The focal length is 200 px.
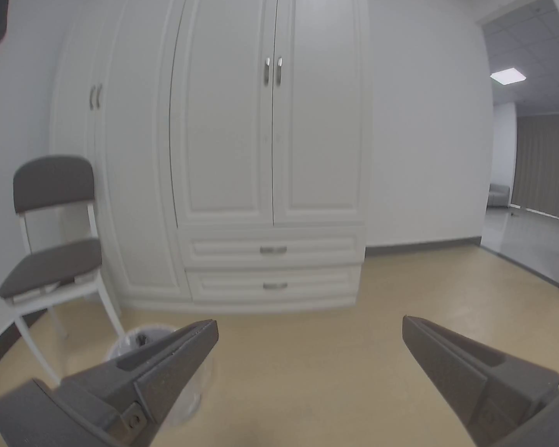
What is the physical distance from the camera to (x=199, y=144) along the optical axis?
2.332ft

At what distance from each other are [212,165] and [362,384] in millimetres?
943

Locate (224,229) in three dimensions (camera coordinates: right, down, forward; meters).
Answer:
(-0.219, 0.024, 0.790)

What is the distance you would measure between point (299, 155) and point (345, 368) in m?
0.803

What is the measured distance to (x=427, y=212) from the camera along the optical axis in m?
1.364

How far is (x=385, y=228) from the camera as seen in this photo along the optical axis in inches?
55.04

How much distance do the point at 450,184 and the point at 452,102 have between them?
0.686 metres

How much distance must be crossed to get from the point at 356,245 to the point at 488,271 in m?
1.287

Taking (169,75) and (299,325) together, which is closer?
(169,75)

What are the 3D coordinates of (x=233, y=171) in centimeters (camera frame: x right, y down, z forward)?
(-17.4, -19.3, 74.3)

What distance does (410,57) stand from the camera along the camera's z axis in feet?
3.324

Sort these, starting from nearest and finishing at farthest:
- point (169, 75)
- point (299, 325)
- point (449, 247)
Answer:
point (169, 75) → point (299, 325) → point (449, 247)

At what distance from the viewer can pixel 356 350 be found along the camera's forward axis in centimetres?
66.9

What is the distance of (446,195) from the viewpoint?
1319 mm

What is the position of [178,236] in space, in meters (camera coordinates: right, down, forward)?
(-0.418, 0.052, 0.796)

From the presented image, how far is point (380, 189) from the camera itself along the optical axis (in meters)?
1.310

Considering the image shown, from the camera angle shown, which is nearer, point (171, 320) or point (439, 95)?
point (171, 320)

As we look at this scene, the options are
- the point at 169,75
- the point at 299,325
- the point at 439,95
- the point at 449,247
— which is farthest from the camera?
the point at 449,247

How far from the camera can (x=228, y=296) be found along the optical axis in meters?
0.892

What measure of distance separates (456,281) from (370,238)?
0.691 meters

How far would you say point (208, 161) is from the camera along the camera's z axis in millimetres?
730

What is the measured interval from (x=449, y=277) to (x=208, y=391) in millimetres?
1492

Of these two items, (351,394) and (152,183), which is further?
(152,183)
